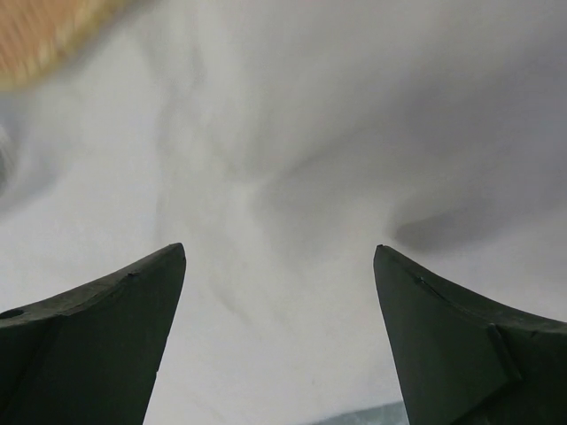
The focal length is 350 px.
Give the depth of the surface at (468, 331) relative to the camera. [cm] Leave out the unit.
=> 7.0
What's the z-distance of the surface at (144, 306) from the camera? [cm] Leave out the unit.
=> 11.0
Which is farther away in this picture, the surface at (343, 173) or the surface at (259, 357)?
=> surface at (259, 357)
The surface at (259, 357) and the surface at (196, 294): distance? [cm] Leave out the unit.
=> 6.2
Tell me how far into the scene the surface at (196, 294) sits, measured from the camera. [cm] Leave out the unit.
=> 22.5
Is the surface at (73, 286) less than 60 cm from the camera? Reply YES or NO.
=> YES
